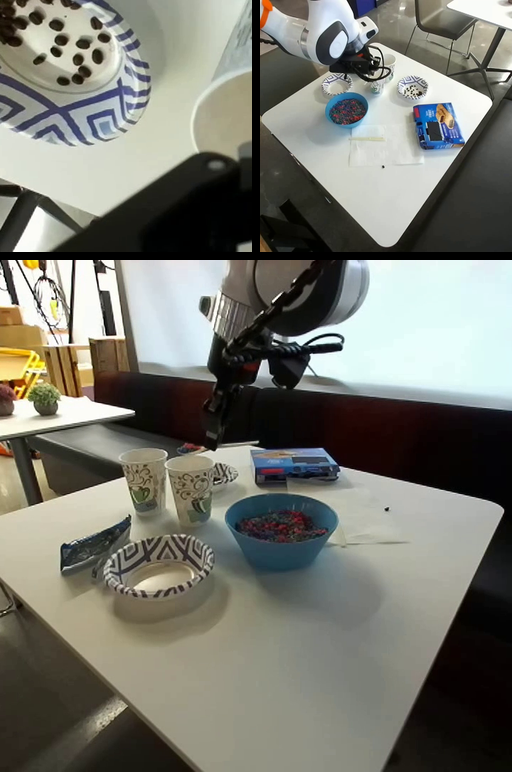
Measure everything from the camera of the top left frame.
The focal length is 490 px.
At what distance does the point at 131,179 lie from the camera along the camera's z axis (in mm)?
466

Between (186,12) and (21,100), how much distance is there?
15.1cm

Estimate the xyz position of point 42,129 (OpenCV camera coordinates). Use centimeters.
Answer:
(-6.1, 0.2, 39.2)

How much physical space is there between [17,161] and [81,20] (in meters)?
0.191

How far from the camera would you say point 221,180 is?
114 millimetres

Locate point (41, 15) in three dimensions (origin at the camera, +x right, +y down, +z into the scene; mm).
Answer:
(-58, -77, 352)

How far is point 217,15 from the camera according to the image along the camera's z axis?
311 millimetres

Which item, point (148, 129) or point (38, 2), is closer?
point (38, 2)

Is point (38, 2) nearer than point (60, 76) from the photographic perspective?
Yes

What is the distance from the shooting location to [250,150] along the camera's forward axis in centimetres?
14.2

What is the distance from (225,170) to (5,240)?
5.326 feet

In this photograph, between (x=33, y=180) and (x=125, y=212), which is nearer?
(x=125, y=212)

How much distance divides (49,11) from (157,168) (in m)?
0.172

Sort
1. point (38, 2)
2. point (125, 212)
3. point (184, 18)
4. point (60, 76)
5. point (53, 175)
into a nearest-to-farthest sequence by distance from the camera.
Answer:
point (125, 212) → point (184, 18) → point (38, 2) → point (60, 76) → point (53, 175)

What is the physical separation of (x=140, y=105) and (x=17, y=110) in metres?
0.106

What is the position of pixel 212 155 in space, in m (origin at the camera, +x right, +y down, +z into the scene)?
(0.021, 0.008, 0.121)

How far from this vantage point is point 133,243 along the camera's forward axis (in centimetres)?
9.6

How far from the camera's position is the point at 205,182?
0.113 m

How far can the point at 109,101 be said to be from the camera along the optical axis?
1.229ft

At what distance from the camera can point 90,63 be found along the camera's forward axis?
37.0 cm

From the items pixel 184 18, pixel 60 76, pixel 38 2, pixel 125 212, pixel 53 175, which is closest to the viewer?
pixel 125 212

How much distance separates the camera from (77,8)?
33.9 centimetres

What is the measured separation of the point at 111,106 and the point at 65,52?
0.052 m
